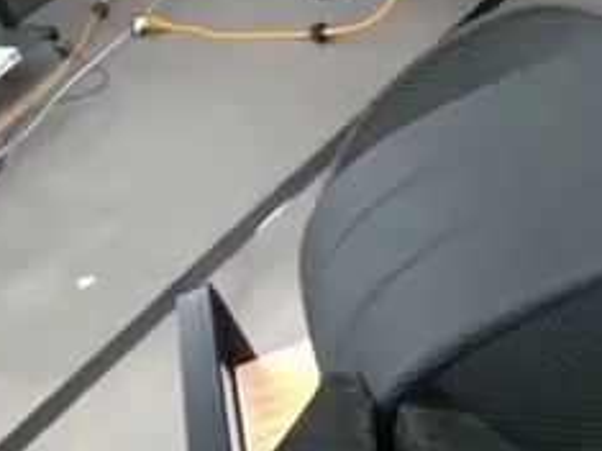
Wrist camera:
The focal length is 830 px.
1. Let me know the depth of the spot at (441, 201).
Around 120 mm.
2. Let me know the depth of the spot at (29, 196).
Around 2519 mm.
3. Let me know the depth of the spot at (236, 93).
Around 2560 mm.
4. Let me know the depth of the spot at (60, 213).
Around 2386 mm.
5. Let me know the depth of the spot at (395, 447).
Around 78 mm.
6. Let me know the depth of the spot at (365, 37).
Around 2559 mm.
